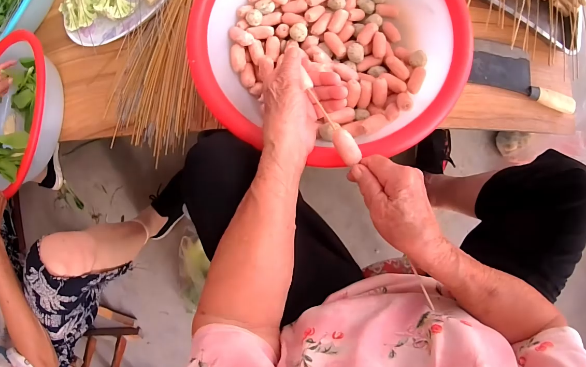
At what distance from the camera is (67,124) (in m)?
0.555

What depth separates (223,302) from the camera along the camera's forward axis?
0.968ft

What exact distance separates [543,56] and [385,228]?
0.460 m

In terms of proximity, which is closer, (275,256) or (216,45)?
(275,256)

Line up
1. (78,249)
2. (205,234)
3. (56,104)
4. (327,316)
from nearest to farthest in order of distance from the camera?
(327,316) → (205,234) → (78,249) → (56,104)

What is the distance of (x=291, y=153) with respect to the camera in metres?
0.322

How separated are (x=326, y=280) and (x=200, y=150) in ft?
0.779

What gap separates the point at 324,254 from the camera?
424 mm

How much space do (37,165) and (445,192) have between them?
85.1cm

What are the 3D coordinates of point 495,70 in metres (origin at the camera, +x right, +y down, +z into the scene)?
(0.335, -0.186, 0.425)

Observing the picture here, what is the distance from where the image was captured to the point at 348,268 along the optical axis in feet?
1.464

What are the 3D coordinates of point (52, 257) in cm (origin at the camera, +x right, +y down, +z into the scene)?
(-34.3, 10.8, 35.0)

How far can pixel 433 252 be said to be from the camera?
0.901ft

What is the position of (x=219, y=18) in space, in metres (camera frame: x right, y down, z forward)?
(-0.110, -0.244, 0.419)

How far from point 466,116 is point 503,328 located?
1.083 feet

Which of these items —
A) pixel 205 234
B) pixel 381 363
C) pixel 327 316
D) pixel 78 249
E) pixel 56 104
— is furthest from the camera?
pixel 56 104

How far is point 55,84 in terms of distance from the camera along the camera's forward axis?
51.2 centimetres

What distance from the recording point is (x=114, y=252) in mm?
491

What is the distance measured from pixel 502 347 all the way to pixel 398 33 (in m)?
0.448

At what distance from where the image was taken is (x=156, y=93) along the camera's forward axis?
1.675ft

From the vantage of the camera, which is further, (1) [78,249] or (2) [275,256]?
(1) [78,249]

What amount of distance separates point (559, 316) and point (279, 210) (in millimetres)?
333
